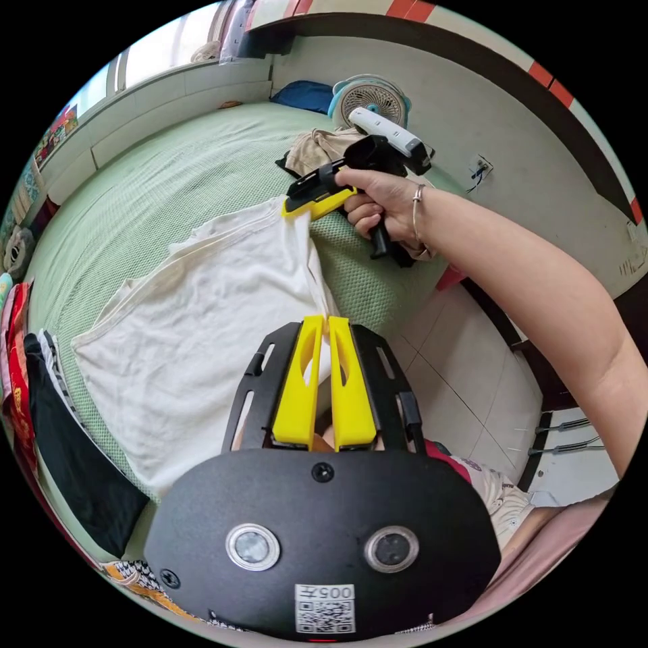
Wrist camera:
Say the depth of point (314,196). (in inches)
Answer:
8.9
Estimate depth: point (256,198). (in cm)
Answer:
32.9
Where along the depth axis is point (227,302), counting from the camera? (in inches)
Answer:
10.3
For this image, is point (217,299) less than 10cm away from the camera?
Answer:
No.
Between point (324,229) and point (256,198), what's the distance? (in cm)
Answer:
16.7
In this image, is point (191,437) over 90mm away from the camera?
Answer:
Yes.
